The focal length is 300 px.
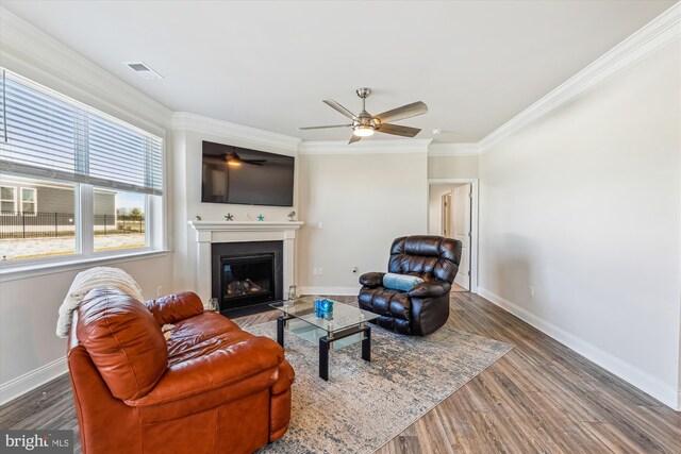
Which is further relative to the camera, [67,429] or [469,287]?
[469,287]

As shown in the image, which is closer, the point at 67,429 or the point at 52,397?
the point at 67,429

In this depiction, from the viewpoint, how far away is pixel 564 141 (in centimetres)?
302

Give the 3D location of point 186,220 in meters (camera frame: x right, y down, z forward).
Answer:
(-1.98, -0.08, 3.80)

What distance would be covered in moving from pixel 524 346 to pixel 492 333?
376 mm

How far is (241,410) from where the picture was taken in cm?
147

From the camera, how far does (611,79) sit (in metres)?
2.49

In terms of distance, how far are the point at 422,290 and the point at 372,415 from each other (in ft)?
4.50

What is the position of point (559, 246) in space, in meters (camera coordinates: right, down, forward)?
(2.29, 0.20, 3.09)

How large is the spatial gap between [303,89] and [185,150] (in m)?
1.82

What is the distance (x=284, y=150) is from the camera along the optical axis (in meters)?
4.66

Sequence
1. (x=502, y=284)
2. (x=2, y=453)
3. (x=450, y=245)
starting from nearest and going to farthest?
(x=2, y=453)
(x=450, y=245)
(x=502, y=284)

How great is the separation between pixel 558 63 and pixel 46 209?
175 inches

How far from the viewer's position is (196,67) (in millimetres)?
2631

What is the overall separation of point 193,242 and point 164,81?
189 cm

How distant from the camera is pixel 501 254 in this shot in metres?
4.26

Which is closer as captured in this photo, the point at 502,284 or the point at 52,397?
the point at 52,397

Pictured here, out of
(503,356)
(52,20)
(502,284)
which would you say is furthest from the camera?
(502,284)

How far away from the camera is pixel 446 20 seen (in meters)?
2.00

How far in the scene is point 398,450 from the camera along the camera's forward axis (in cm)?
163

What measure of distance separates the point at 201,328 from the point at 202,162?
2.46m

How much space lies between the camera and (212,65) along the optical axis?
2592 mm

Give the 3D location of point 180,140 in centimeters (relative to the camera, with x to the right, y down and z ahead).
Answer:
(-205, -110, 378)
